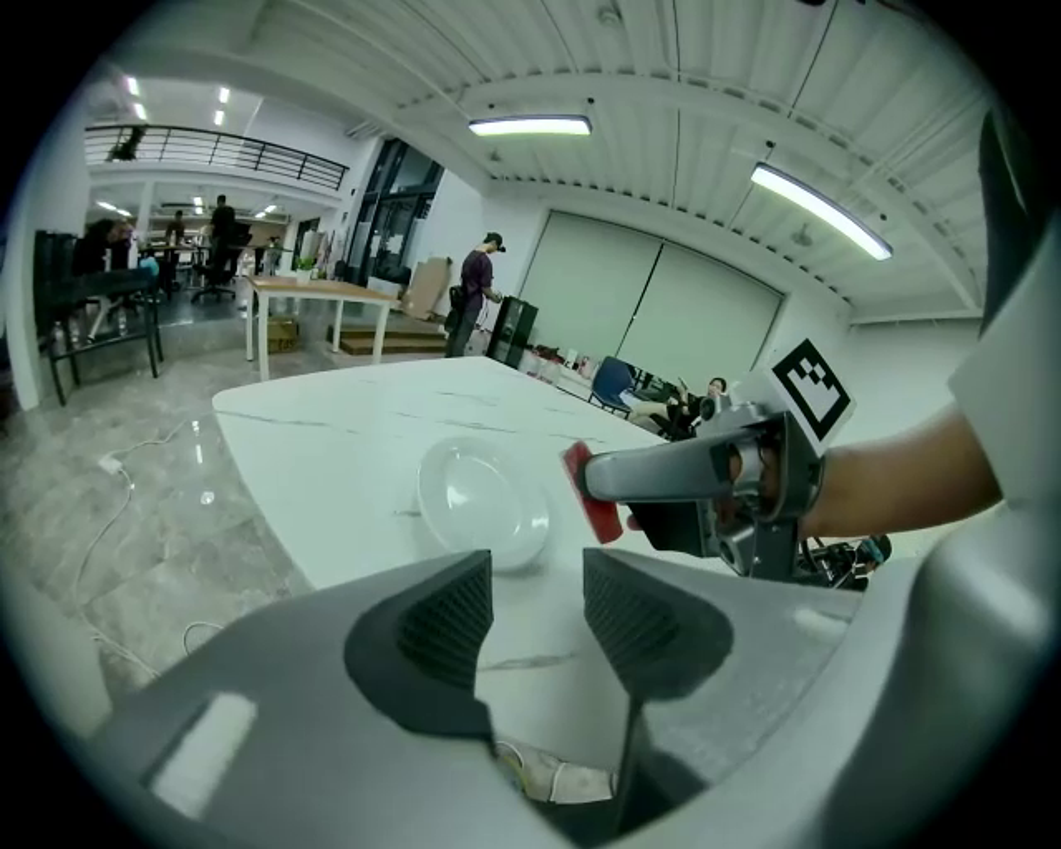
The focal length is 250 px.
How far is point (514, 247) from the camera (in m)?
3.343
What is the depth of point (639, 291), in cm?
298.5
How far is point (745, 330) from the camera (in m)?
2.537
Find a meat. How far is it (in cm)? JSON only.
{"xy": [602, 521], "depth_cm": 13.0}
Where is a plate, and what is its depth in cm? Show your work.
Pixel: (481, 506)
Endpoints: (418, 476), (551, 529)
Span in pixels = sqrt((551 - 418)^2 + (529 - 476)^2) = 143 px
Physical span ≈ 13.5 cm
Distance = focal length * physical span / span in pixels = 250 * 13.5 / 143 = 23.6 cm
